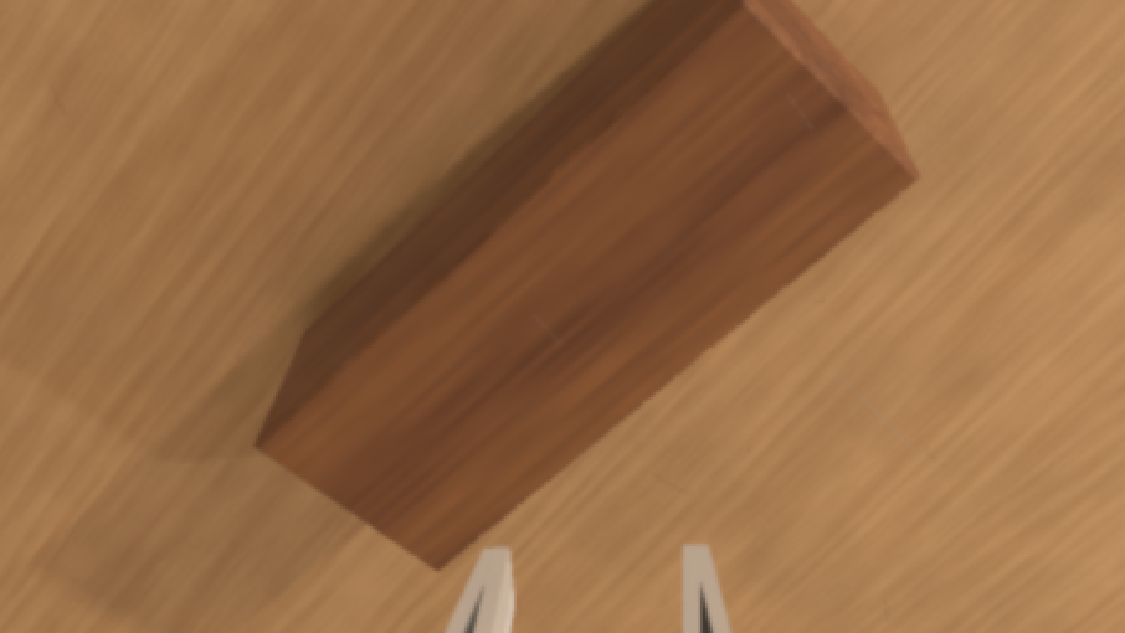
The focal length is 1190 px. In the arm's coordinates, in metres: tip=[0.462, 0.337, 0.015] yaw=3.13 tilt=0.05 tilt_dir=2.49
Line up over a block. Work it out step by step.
Block: pixel (587, 261)
Going straight down, the gripper lands at: (613, 171)
Offset right in the picture ≈ -0.006 m
Offset up in the picture ≈ -0.018 m
Picture right, in the arm's axes = (cos(yaw), sin(yaw)) = (cos(3.13), sin(3.13)) = (-1.000, 0.012)
Picture up, in the arm's axes = (-sin(yaw), cos(yaw)) = (-0.012, -1.000)
Move = offset right × picture right + offset up × picture up = -0.006 × (-1.000, 0.012) + (-0.018) × (-0.012, -1.000) = (0.006, 0.018) m
New position = tip + move = (0.462, 0.337) + (0.006, 0.018) = (0.468, 0.355) m
Distance to move = √(0.006² + 0.018²) = 0.019 m
Lined up before moving (within 0.02 m)? 0.019 < 0.02, so yes
